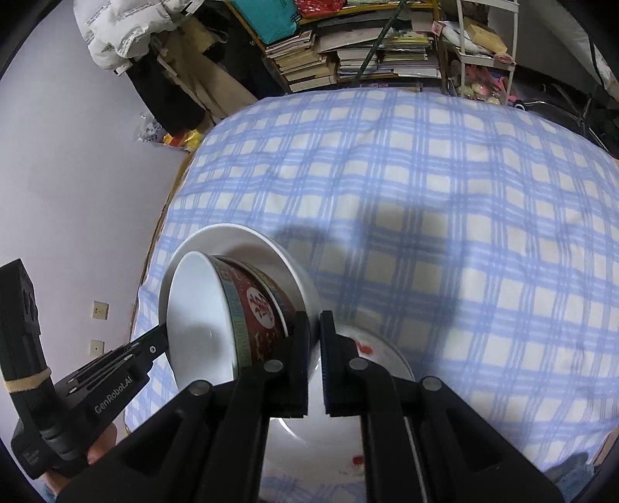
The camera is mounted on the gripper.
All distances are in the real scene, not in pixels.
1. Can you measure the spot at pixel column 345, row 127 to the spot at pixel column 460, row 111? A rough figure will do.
17 centimeters.
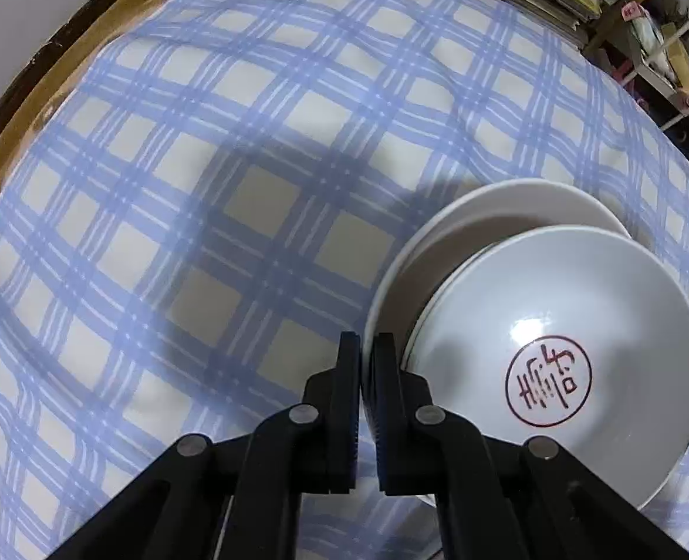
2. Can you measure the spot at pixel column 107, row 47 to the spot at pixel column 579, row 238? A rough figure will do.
33 centimeters.
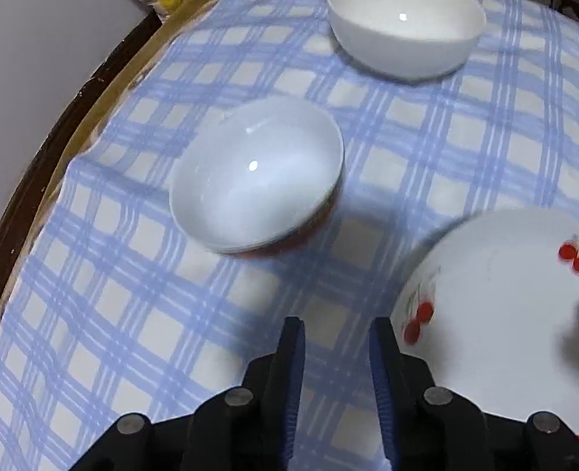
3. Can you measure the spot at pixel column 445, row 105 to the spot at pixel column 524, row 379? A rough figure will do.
22 centimeters.
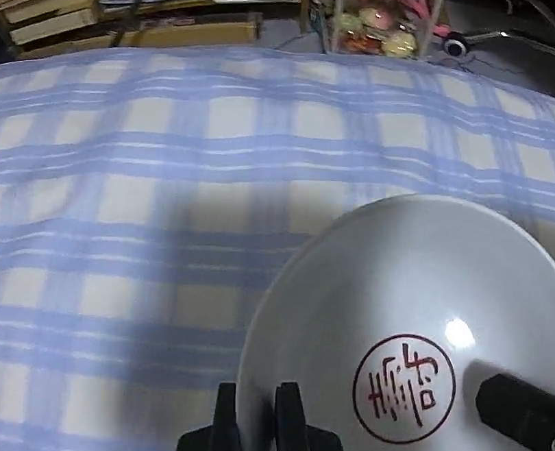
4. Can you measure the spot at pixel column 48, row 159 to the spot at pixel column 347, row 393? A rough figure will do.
22 centimeters.
